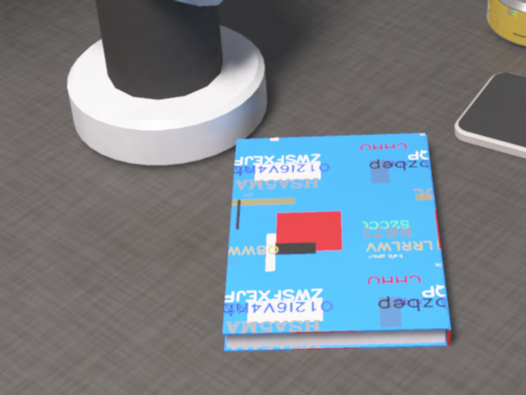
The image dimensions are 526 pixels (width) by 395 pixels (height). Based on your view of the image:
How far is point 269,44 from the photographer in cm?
91.8

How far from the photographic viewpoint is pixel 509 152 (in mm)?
797

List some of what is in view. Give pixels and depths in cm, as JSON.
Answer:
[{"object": "book", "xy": [334, 245], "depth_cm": 72.2}]

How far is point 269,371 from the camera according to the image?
2.188 ft

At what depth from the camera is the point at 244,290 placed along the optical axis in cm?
69.7

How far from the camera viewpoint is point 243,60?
83.8 centimetres

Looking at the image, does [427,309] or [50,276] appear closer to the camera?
[427,309]

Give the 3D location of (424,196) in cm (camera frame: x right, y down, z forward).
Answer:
(9.4, -0.1, 75.1)

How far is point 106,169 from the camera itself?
812 mm

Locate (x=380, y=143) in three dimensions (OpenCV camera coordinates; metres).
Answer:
(0.072, -0.033, 0.794)

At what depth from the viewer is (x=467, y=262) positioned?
2.375 feet

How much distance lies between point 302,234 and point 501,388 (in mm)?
149

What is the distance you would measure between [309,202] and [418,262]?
82mm

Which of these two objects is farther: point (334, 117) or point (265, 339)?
point (334, 117)

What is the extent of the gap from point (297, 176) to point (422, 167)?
0.247 feet

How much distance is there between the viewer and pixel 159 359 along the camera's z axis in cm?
67.9

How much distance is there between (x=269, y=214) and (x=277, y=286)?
63 mm
